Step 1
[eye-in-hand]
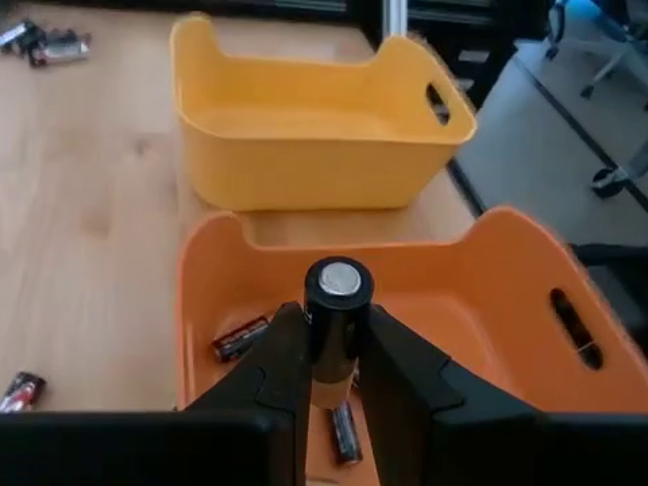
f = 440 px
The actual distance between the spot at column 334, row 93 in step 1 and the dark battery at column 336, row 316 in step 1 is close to 34.5 centimetres.
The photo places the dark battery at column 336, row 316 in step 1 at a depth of 8.9 centimetres.
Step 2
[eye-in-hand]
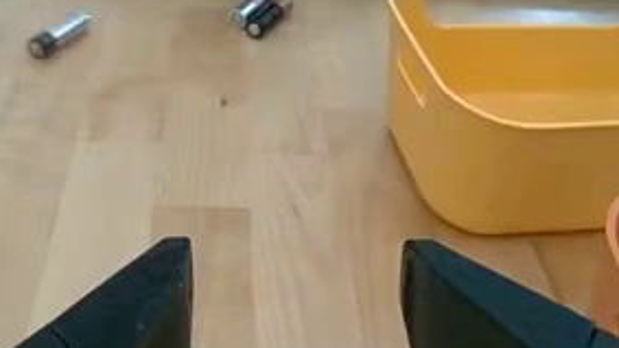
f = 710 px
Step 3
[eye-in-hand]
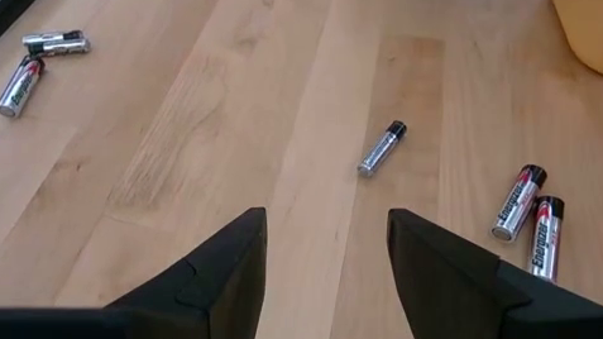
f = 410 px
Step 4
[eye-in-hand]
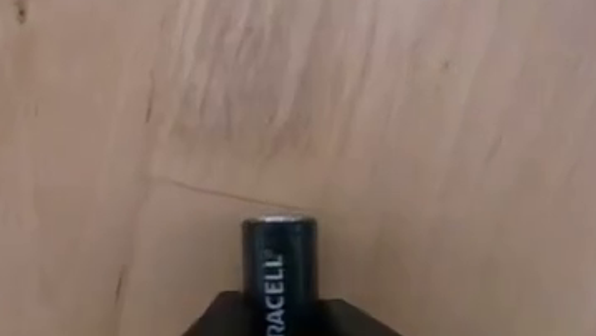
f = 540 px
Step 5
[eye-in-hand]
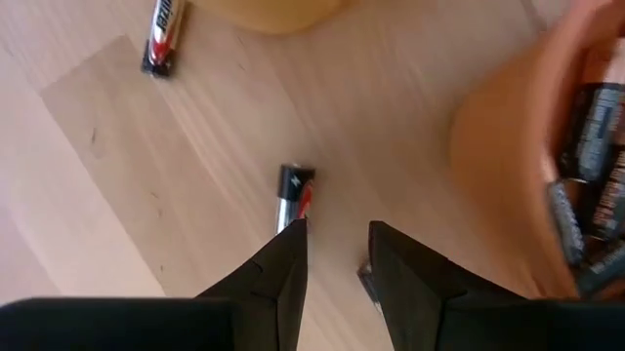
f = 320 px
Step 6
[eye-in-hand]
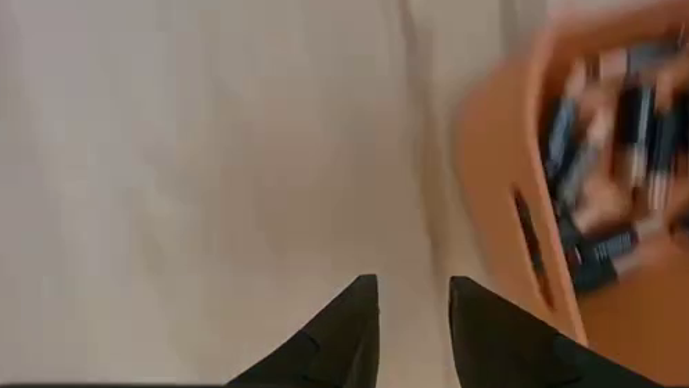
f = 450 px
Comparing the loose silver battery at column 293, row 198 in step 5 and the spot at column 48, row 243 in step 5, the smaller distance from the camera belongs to the loose silver battery at column 293, row 198 in step 5.
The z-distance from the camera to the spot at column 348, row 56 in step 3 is 30.5 centimetres.
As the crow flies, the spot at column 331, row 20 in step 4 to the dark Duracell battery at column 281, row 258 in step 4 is 4.3 centimetres.
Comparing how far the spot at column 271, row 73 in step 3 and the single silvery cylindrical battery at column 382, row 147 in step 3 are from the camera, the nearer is the single silvery cylindrical battery at column 382, row 147 in step 3.
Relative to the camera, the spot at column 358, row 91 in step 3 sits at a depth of 28.6 centimetres.
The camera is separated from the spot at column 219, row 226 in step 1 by 21.0 centimetres.
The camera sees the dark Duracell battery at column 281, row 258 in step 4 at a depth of 8.7 centimetres.
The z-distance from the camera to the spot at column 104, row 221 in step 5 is 14.3 centimetres.
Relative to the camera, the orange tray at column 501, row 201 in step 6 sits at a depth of 16.7 centimetres.
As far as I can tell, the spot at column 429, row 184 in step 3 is 24.6 centimetres from the camera.
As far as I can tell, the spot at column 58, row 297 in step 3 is 21.2 centimetres from the camera.
